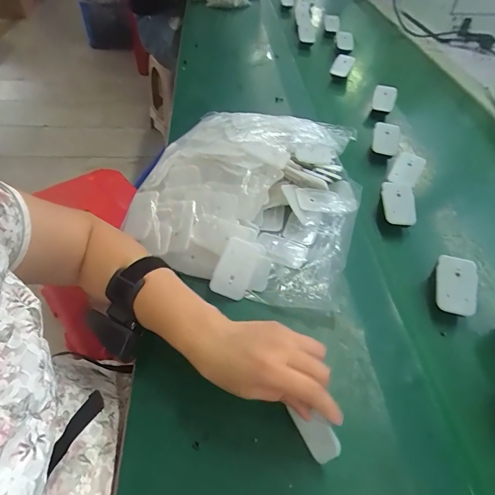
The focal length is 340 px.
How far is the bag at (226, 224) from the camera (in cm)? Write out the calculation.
Edges: (124, 218), (356, 218)
True size ≈ 33.4 cm
Size in the image = 356 - 124 = 232 px
Depth = focal length · true size / size in the image = 340 · 33.4 / 232 = 48.9 cm
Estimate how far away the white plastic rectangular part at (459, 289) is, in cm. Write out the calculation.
Edges: (456, 257), (457, 315)
True size ≈ 6.9 cm
Size in the image = √((457 - 456)² + (315 - 257)²) = 58 px
Depth = focal length · true size / size in the image = 340 · 6.9 / 58 = 40.4 cm
